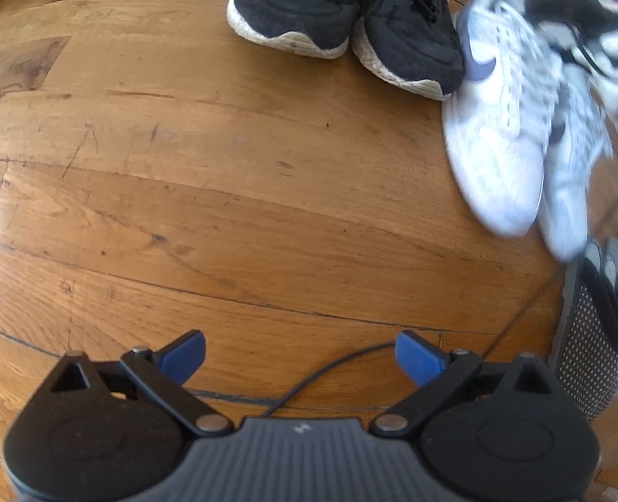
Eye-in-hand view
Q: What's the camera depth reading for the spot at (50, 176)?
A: 6.2 inches
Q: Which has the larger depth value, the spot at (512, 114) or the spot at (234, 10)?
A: the spot at (512, 114)
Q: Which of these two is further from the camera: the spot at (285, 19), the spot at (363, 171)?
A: the spot at (363, 171)
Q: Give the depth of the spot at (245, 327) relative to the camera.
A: 7.3 inches
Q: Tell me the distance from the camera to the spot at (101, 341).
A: 6.3 inches
